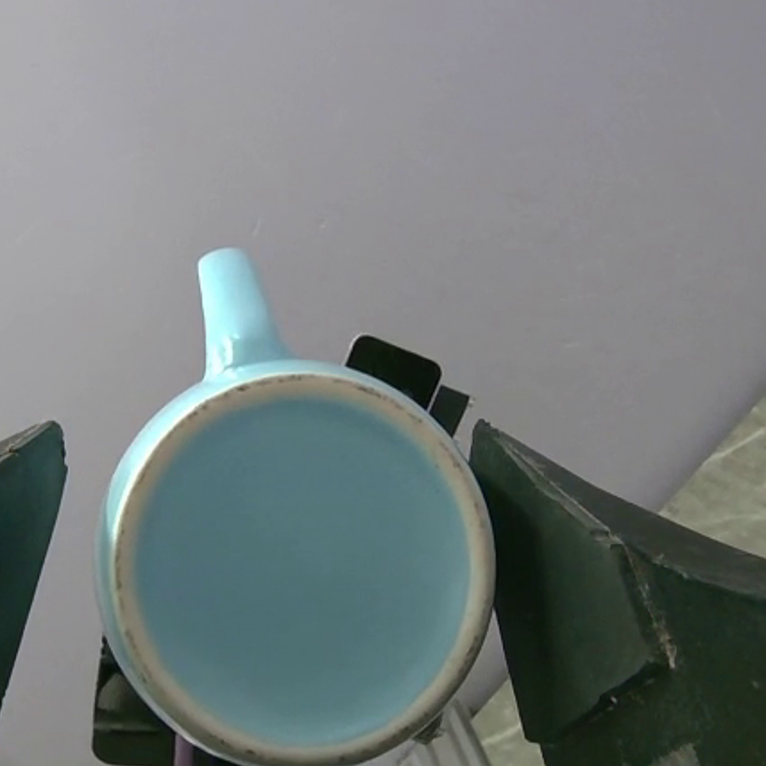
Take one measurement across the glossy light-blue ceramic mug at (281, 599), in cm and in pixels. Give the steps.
Physical size: about 5.8 cm
Edge pixels: (219, 756), (370, 377)
Size in pixels = sqrt((370 - 219)^2 + (756 - 377)^2) = 408 px
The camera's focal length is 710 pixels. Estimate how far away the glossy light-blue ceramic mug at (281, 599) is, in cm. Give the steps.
Distance from the camera = focal length * physical size / size in pixels = 710 * 5.8 / 408 = 10.1 cm
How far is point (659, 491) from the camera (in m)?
0.65
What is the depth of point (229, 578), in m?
0.10
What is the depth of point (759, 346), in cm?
62.7
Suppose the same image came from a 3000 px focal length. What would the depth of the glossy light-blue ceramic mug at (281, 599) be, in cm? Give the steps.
Distance from the camera = focal length * physical size / size in pixels = 3000 * 5.8 / 408 = 42.6 cm
